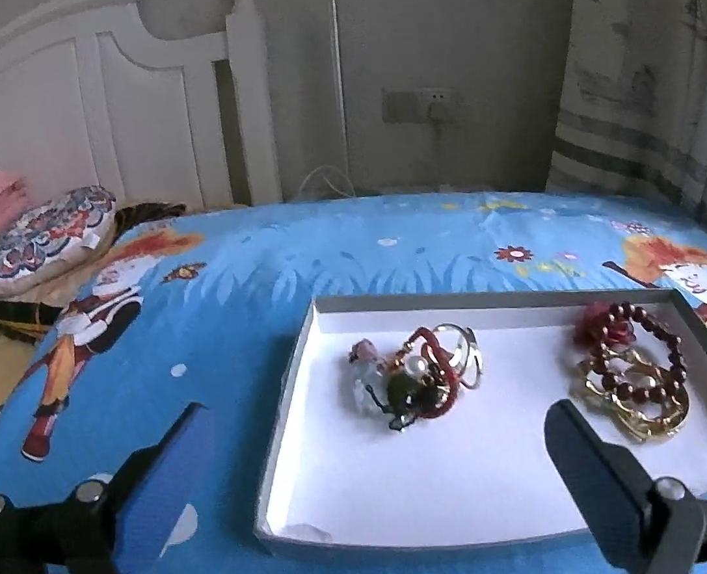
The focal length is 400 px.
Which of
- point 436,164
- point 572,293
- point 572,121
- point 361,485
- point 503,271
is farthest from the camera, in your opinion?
point 436,164

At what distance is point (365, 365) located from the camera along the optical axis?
0.245 m

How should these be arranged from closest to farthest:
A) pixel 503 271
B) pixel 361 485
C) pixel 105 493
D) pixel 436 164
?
pixel 105 493 → pixel 361 485 → pixel 503 271 → pixel 436 164

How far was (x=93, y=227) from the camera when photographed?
2.147 feet

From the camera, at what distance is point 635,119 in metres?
0.548

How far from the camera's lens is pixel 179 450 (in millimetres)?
86

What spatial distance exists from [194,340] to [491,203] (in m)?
0.377

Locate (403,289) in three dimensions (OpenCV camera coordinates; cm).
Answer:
(4.2, 0.2, 33.9)

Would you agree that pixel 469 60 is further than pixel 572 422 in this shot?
Yes

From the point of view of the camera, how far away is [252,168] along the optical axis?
3.011ft

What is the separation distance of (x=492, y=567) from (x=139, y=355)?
29.0 centimetres

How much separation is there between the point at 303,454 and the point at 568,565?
152 millimetres

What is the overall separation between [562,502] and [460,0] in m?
0.965

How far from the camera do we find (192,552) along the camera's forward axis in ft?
0.525

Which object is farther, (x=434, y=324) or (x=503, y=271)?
(x=503, y=271)

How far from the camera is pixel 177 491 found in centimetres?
8.2

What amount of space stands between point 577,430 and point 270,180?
0.941 meters

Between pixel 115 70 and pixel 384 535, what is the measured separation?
43.32 inches

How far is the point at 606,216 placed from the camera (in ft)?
1.463

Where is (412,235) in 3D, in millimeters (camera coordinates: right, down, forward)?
(62, -55, 421)

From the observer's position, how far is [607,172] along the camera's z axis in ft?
1.988

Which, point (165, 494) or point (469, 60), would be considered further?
point (469, 60)

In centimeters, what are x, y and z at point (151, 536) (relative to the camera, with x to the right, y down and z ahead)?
(-4.5, 5.4, 6.7)
